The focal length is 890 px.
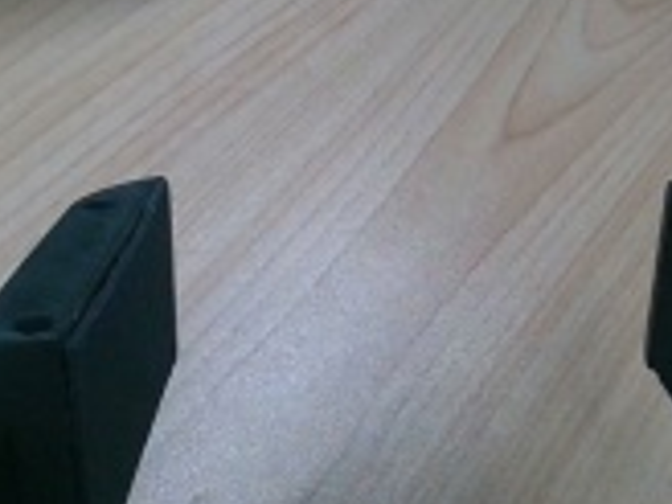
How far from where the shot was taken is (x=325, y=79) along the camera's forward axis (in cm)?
17.4

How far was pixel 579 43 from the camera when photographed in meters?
0.177

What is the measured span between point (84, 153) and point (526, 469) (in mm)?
98

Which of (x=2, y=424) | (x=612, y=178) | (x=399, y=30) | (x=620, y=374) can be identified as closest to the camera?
(x=2, y=424)

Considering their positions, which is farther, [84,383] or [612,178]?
[612,178]

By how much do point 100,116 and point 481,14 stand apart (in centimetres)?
8.1

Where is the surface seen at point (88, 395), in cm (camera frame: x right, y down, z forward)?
(-2.0, 1.1, 7.2)

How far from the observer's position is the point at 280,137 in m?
0.166

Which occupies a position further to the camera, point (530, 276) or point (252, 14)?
point (252, 14)

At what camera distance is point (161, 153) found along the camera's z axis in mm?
165

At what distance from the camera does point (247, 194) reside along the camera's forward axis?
158mm

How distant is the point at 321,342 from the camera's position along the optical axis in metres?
0.140

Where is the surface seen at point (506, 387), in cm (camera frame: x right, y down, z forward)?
(2.5, 2.0, 13.3)

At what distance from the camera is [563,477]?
0.409 feet

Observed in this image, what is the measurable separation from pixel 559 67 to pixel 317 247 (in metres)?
0.063

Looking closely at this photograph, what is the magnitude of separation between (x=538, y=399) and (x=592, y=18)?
8.9 centimetres

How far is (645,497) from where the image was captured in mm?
122

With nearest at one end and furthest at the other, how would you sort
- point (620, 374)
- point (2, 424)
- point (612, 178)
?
point (2, 424) < point (620, 374) < point (612, 178)

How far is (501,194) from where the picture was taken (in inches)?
6.09

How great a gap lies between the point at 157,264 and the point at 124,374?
0.015 m

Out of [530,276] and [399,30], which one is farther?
[399,30]

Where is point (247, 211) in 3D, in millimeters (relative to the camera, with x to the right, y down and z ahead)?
(-16, -7, 156)
